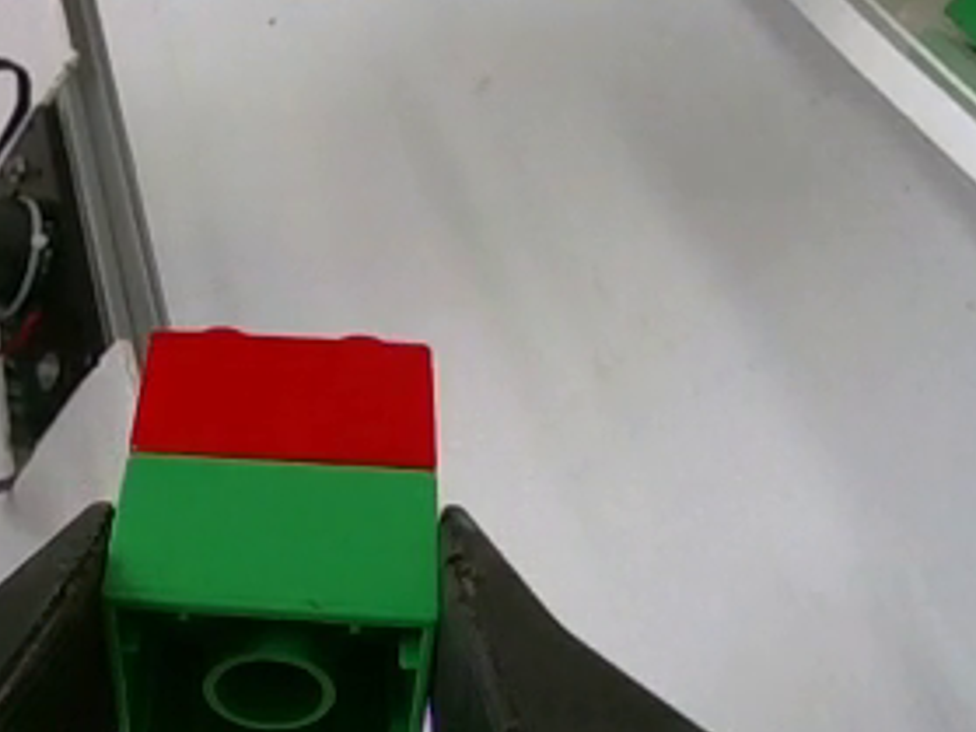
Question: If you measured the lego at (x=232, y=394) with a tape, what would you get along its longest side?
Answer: It's 31 mm long.

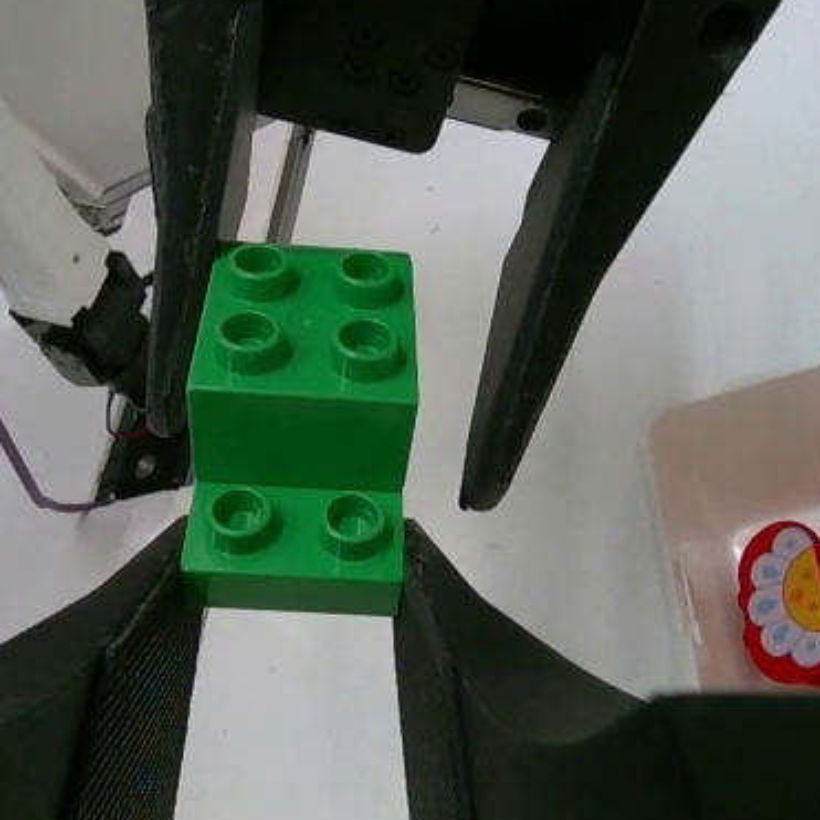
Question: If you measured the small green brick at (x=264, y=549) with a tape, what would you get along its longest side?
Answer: It's 31 mm long.

